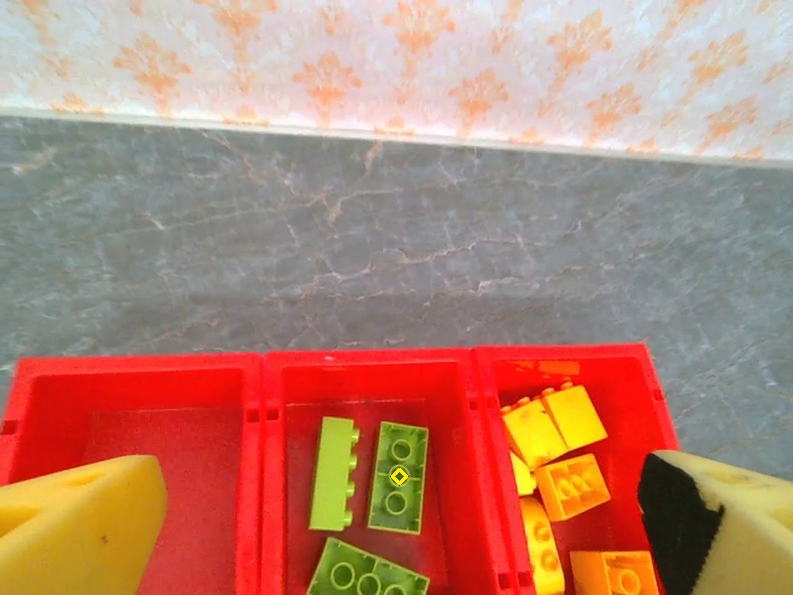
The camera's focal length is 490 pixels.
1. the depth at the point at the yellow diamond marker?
30.5 centimeters
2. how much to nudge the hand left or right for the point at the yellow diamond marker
0.2 centimeters to the right
